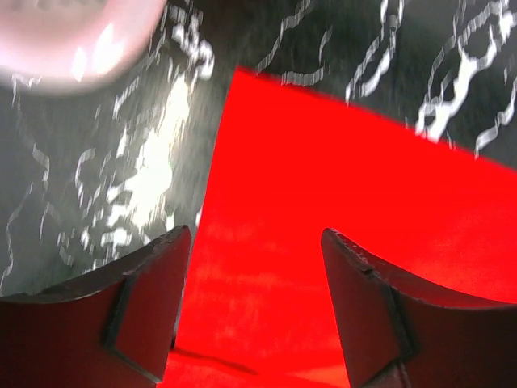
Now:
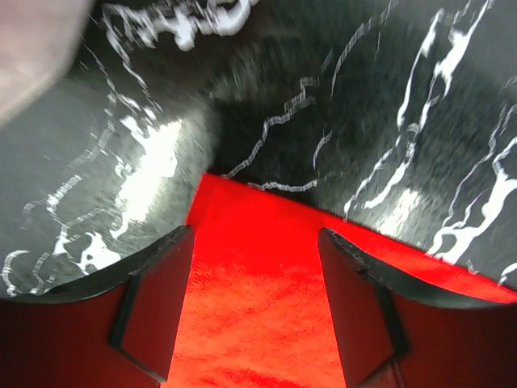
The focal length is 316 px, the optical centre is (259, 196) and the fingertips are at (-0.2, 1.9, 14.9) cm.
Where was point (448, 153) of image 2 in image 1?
[422, 40]
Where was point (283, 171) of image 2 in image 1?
[297, 64]
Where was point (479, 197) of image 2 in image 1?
[448, 74]
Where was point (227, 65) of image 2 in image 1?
out of view
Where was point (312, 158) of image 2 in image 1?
[318, 50]
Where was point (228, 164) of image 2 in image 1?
[254, 60]
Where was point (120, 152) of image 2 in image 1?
[172, 56]
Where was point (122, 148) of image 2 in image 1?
[172, 54]
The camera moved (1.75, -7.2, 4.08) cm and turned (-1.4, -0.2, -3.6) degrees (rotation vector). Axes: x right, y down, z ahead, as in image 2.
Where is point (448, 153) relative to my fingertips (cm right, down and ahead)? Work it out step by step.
Same point in image 1: (422, 40)
Lens distortion: small
With the camera's turn undone = (422, 40) rotated by (1.4, 0.2, 3.6) degrees = (435, 41)
Shift in y = 41 − 153 = -112 px
Pixels from centre = 41 − 196 = -155 px
Depth = (focal length × move down − pixels from centre × move ahead) ÷ shift = (316 × (-7.2) − (-155) × 4.08) ÷ (-112) = (-2275.2 − (-632.4)) ÷ (-112) = -1642.8 ÷ (-112) = 14.7 cm
Right of the camera = (x − centre x) × depth ÷ focal length = (448 − 259) × 14.7 ÷ 316 = 8.8 cm
Down from the camera = (y − centre y) × depth ÷ focal length = (153 − 196) × 14.7 ÷ 316 = -2.0 cm
From the fingertips = (right, down, depth) − fingertips = (8.8, -2.0, 14.7) − (-0.2, 1.9, 14.9) = (9.0, -3.9, -0.2) cm
If I closed now, would that point be between the fingertips? no
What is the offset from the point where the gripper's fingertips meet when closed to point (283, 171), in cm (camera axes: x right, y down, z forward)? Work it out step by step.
Same point in image 1: (297, 64)
Lens distortion: small
With the camera's turn undone = (297, 64) rotated by (1.4, 0.2, 3.6) degrees = (307, 58)
Shift in y = 58 − 171 = -113 px
Pixels from centre = 58 − 196 = -138 px
Depth = (focal length × move down − pixels from centre × move ahead) ÷ shift = (316 × (-7.2) − (-138) × 4.08) ÷ (-113) = (-2275.2 − (-563.04)) ÷ (-113) = -1712.16 ÷ (-113) = 15.2 cm
Right of the camera = (x − centre x) × depth ÷ focal length = (283 − 259) × 15.2 ÷ 316 = 1.2 cm
Down from the camera = (y − centre y) × depth ÷ focal length = (171 − 196) × 15.2 ÷ 316 = -1.2 cm
From the fingertips = (right, down, depth) − fingertips = (1.2, -1.2, 15.2) − (-0.2, 1.9, 14.9) = (1.4, -3.1, 0.3) cm
If I closed now, would that point be between the fingertips? no
